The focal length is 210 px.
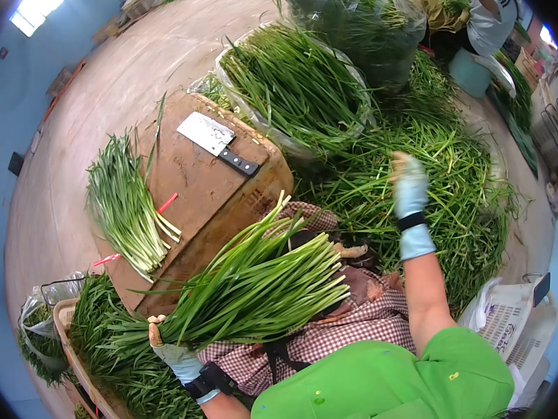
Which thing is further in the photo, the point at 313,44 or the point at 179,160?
the point at 313,44

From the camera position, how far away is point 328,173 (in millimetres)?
656

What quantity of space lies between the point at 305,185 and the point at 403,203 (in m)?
0.340

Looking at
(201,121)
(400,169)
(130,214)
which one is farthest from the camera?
(201,121)

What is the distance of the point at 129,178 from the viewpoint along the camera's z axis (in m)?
0.455

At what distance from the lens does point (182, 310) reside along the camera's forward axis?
11.34 inches

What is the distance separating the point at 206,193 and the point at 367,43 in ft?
2.548

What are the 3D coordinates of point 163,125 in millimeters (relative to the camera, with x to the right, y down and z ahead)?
(-327, -241, 513)

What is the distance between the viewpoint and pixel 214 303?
0.310 metres

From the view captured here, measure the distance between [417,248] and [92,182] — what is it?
2.956ft

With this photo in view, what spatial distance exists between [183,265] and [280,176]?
30.9cm

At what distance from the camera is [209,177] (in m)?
0.441

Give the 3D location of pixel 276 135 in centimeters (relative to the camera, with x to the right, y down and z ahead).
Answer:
(-0.6, -20.6, 57.7)

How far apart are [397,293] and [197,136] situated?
1.947ft

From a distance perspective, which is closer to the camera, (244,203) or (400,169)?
(400,169)

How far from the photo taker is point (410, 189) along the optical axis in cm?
33.0

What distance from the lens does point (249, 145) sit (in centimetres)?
44.3

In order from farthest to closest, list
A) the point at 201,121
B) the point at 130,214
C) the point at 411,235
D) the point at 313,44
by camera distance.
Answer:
the point at 313,44
the point at 201,121
the point at 130,214
the point at 411,235

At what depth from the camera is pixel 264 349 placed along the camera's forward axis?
1.304 feet

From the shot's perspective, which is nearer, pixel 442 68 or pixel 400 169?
pixel 400 169

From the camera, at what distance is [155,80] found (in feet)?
3.773

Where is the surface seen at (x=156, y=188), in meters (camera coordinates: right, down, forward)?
(-0.300, -0.052, 0.463)

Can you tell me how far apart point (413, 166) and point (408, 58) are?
68.0cm
